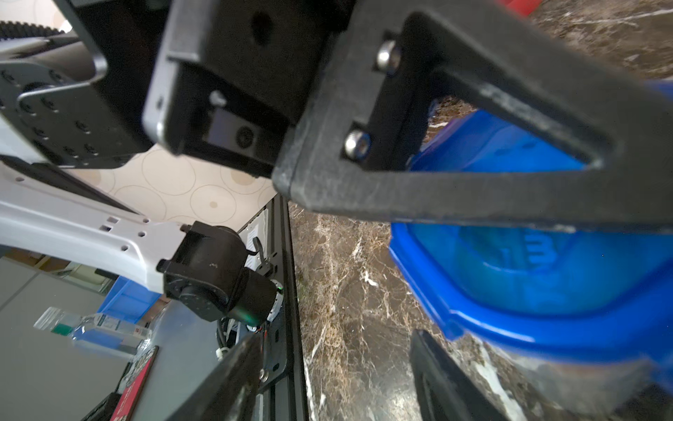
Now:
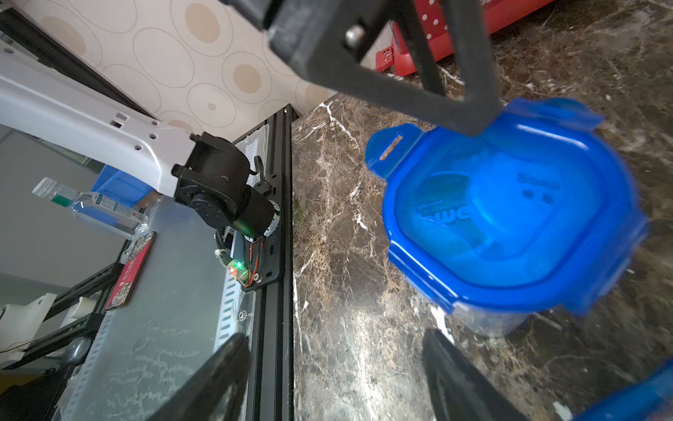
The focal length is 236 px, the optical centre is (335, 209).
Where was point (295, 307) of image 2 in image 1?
[310, 405]
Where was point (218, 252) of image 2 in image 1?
[219, 352]
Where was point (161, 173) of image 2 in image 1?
[146, 270]
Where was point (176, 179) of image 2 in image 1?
[161, 275]
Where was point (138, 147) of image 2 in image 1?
[124, 248]
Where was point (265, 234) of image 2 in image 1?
[269, 318]
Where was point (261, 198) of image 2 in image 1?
[261, 279]
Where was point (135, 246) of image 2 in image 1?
[135, 367]
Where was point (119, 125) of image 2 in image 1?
[108, 229]
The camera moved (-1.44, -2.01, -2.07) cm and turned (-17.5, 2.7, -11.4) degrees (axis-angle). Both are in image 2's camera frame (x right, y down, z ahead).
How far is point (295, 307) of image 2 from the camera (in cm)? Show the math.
Same point in image 1: (310, 405)
Lens distortion: small, but non-square pixels can throw off triangulation
Estimated depth: about 29.4 cm
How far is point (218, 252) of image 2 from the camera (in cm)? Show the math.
Same point in image 1: (219, 352)
Lens distortion: small, but non-square pixels can throw off triangulation
Estimated depth: about 37.8 cm
